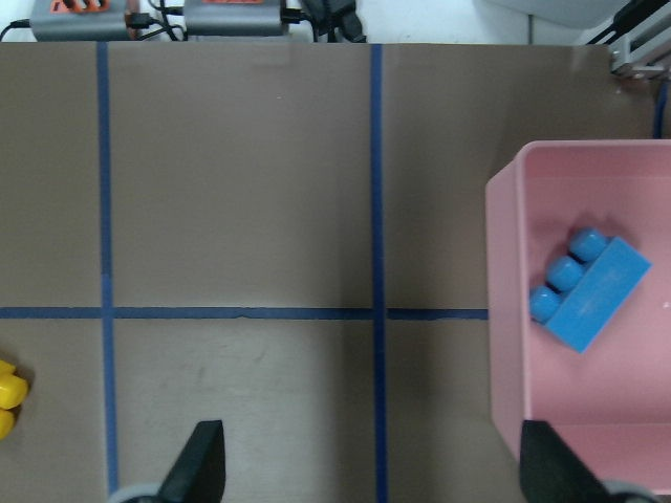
Does the blue block at pixel (571, 311) fit in 0.1 metres of space side to side?
=> Yes.
how long the blue block at pixel (571, 311) is? Use a full sentence.
=> The real-world length of the blue block at pixel (571, 311) comes to approximately 0.096 metres.
